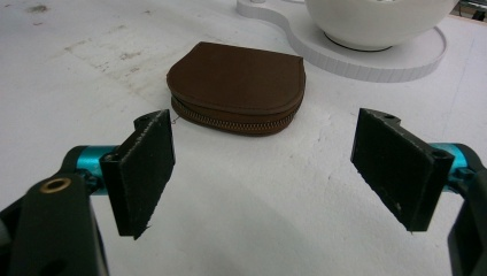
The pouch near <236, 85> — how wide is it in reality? 101mm wide.
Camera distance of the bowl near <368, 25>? The depth is 209mm.
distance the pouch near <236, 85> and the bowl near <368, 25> Close to 126mm.
